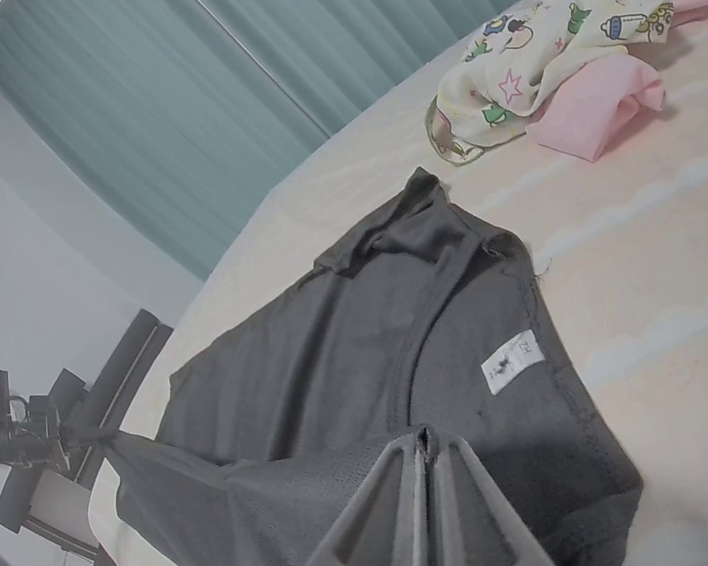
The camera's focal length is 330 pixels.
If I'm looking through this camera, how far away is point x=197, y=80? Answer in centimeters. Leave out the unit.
155.6

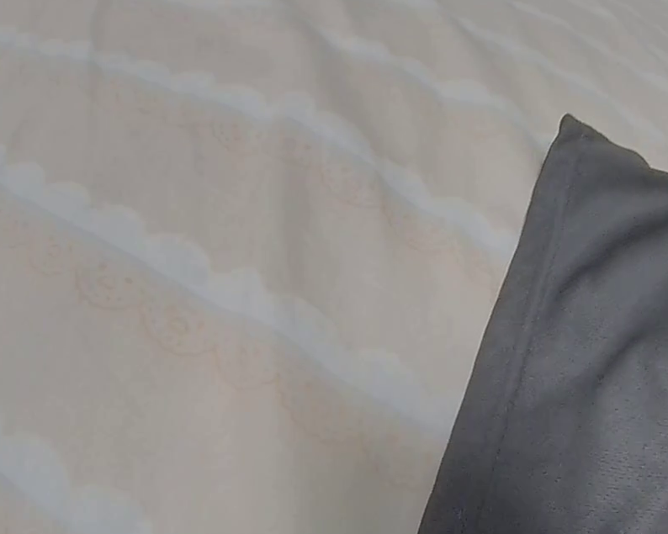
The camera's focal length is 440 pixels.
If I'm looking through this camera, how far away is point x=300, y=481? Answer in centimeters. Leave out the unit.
11.2

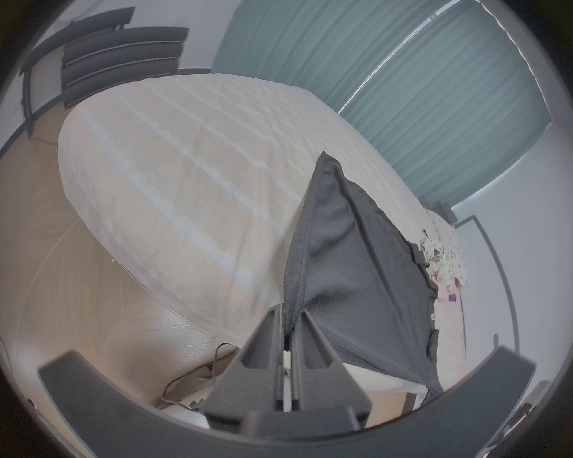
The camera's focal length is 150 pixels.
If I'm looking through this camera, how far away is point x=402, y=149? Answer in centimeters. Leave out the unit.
123.5

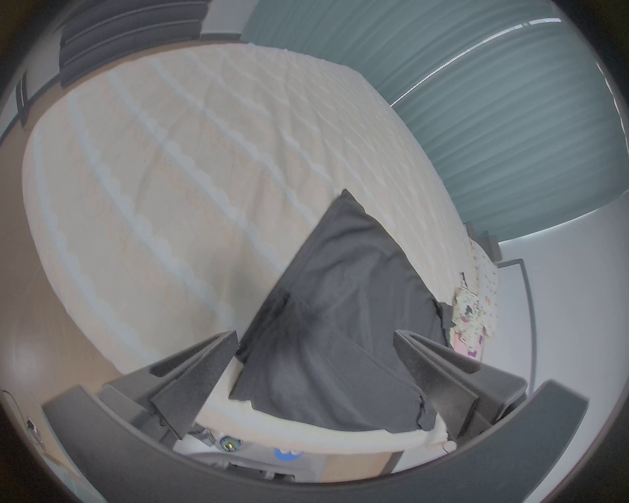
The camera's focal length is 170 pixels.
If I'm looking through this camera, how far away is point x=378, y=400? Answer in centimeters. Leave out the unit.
19.6

